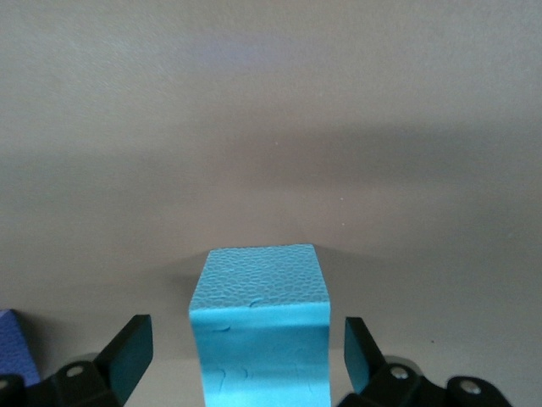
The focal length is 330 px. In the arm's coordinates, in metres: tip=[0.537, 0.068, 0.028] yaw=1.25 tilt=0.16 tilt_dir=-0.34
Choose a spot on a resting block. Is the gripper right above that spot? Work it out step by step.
Resting block: pixel (260, 309)
Going straight down, the gripper lands at: (251, 324)
Gap right in the image ≈ 0.006 m
Gap up in the image ≈ 0.023 m
Image right, in the arm's axes = (cos(yaw), sin(yaw)) = (cos(1.25), sin(1.25)) = (0.315, 0.949)
Image up, in the arm's axes = (-sin(yaw), cos(yaw)) = (-0.949, 0.315)
Move = gap right × image right + gap up × image up = 0.006 × (0.315, 0.949) + 0.023 × (-0.949, 0.315) = (-0.020, 0.013) m
New position = tip + move = (0.537, 0.068) + (-0.020, 0.013) = (0.517, 0.081) m
Length of the move = √((-0.020)² + 0.013²) = 0.024 m
Lined up (within 0.02 m)? 0.024 ≥ 0.02, so no
